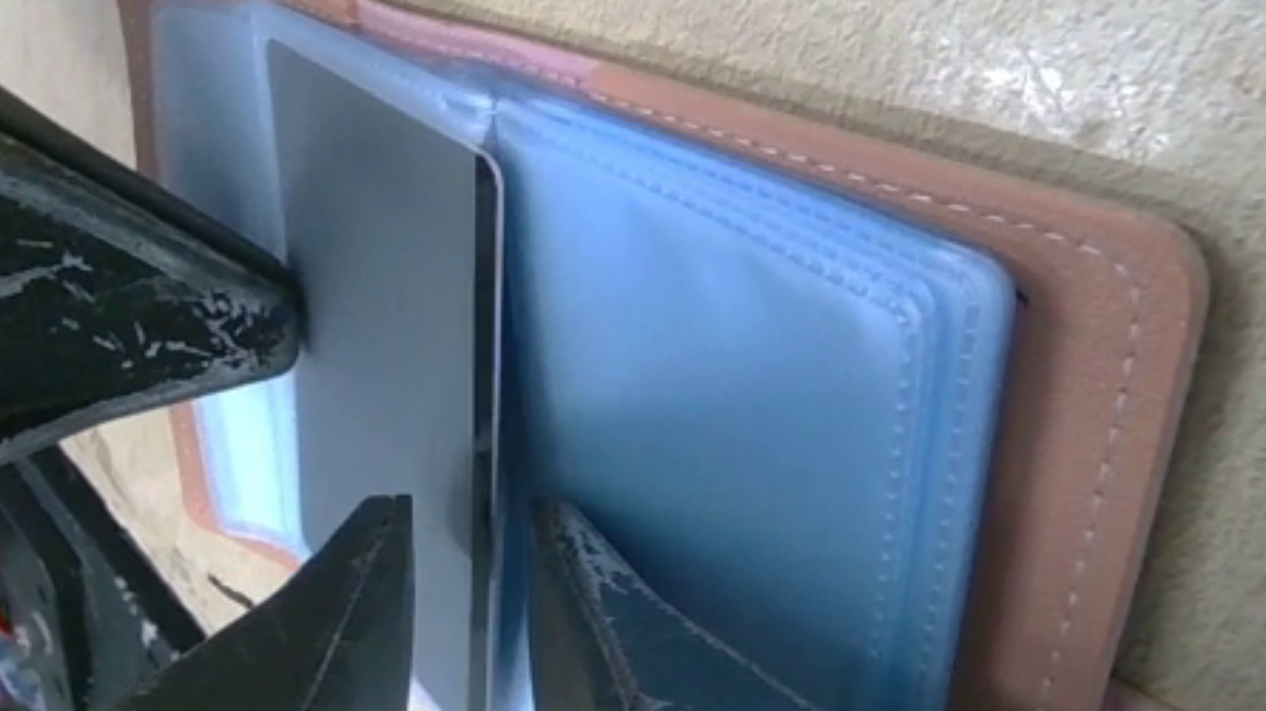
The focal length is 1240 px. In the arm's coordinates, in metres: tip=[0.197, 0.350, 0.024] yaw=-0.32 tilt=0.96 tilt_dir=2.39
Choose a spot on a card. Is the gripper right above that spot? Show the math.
Card: pixel (391, 331)
Spot straight below the gripper: (483, 525)
Offset right in the image ~ -0.021 m
Offset up in the image ~ 0.017 m
Image right, in the arm's axes = (cos(yaw), sin(yaw)) = (cos(-0.32), sin(-0.32)) = (0.949, -0.315)
Image up, in the arm's axes = (-sin(yaw), cos(yaw)) = (0.315, 0.949)
Move = offset right * image right + offset up * image up = -0.021 * (0.949, -0.315) + 0.017 * (0.315, 0.949) = (-0.015, 0.023) m
Goal = tip + move = (0.197, 0.350) + (-0.015, 0.023) = (0.182, 0.373) m
Length of the move = sqrt((-0.015)**2 + 0.023**2) = 0.027 m
Lined up (within 0.02 m)? 0.027 >= 0.02, so no
